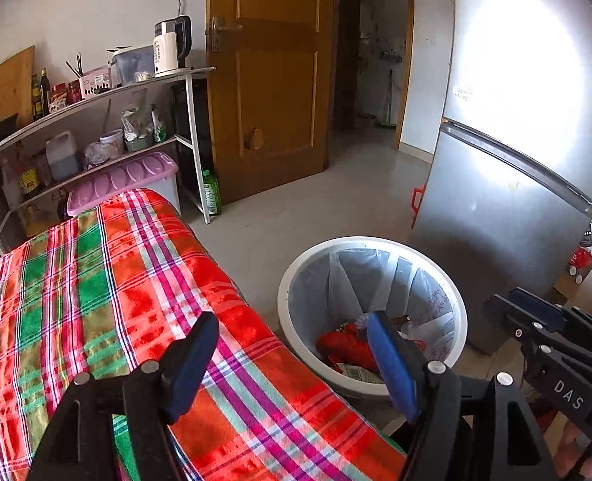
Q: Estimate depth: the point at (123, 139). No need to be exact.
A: about 967 mm
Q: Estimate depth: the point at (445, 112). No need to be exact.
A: about 526 mm
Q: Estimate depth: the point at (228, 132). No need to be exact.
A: about 1137 mm
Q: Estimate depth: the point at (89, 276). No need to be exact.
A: about 235 mm
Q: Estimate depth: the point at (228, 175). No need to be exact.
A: about 1263 mm
